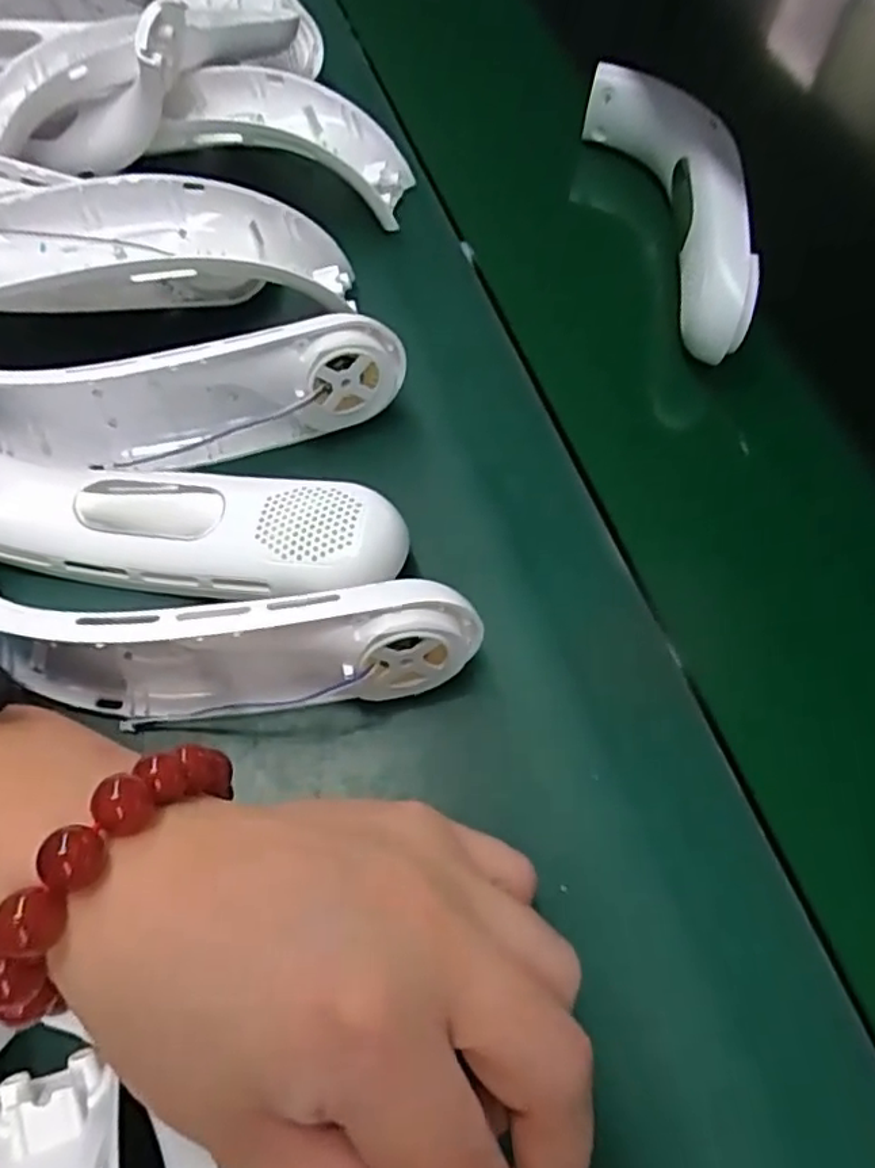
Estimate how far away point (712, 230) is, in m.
0.38
